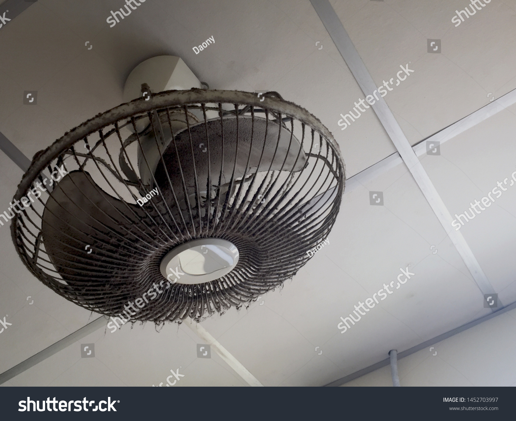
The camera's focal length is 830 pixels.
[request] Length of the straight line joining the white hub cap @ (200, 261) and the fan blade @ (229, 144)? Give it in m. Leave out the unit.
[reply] 0.177
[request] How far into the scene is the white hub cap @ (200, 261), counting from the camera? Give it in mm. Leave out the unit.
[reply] 1190
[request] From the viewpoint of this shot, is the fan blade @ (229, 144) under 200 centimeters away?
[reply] yes
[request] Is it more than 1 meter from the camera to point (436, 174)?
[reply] yes
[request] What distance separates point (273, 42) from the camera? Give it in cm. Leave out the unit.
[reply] 140.9
